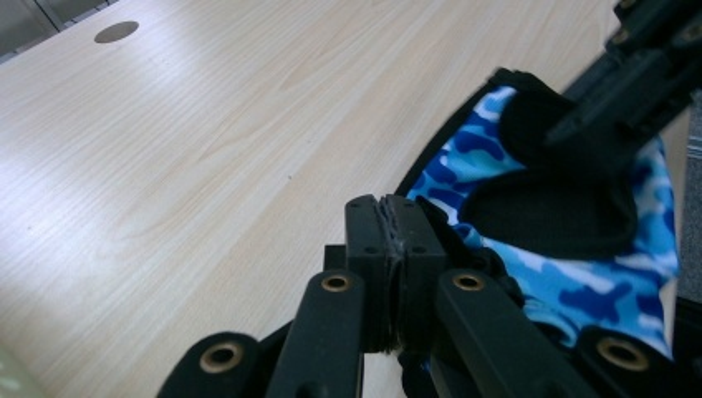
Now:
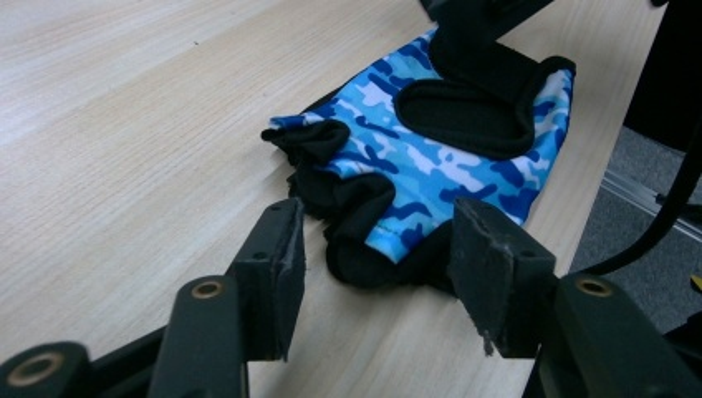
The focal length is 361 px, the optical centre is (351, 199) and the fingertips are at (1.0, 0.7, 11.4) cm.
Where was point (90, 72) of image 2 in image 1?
[224, 224]
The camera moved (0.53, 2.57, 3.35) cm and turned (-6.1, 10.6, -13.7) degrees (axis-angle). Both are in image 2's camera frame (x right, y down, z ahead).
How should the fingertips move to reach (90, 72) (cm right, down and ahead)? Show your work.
Same point in image 1: (224, 224)
Lens distortion: small
Without the rotation = (224, 224) rotated by (6.1, -10.6, 13.7) degrees = (145, 144)
Disparity in y = 144 - 72 = 72 px
Pixels from centre = 144 - 199 = -55 px
Depth = (focal length × move down - pixels from centre × move ahead) / disparity = (361 × 2.57 - (-55) × 3.35) / 72 = (927.77 - (-184.25)) / 72 = 1112.02 / 72 = 15.4 cm
Right of the camera ≈ -11.3 cm
Down from the camera ≈ -5.5 cm
Offset = (right, down, depth) - fingertips = (-11.3, -5.5, 15.4) - (1.0, 0.7, 11.4) = (-12.3, -6.2, 4.0) cm
Would closing now pinch that exact spot? no
